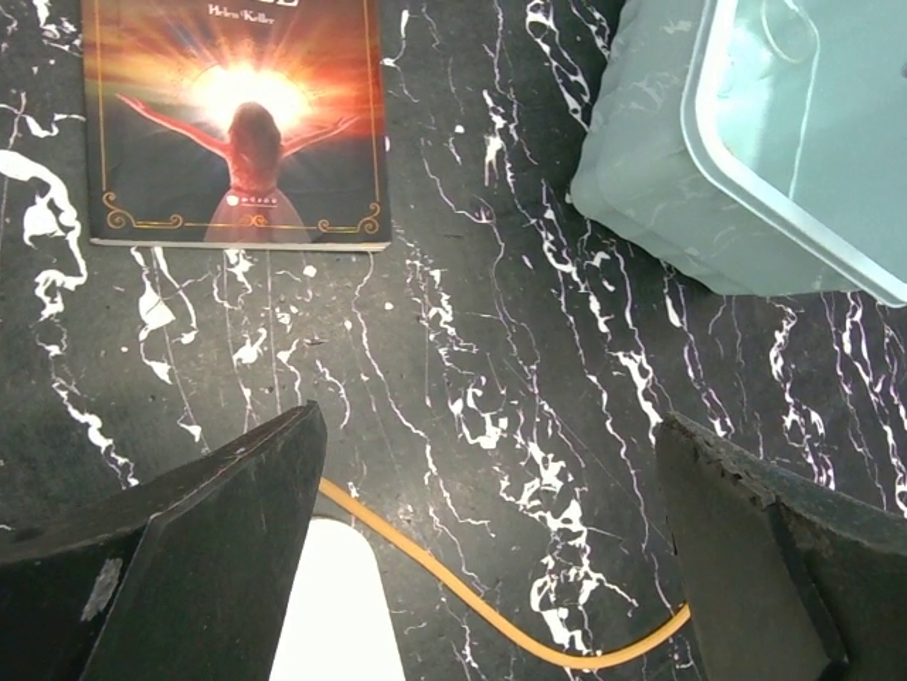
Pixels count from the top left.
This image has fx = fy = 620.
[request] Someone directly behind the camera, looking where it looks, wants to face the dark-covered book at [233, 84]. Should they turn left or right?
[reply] left
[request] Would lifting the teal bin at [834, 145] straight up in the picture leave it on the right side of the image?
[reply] yes
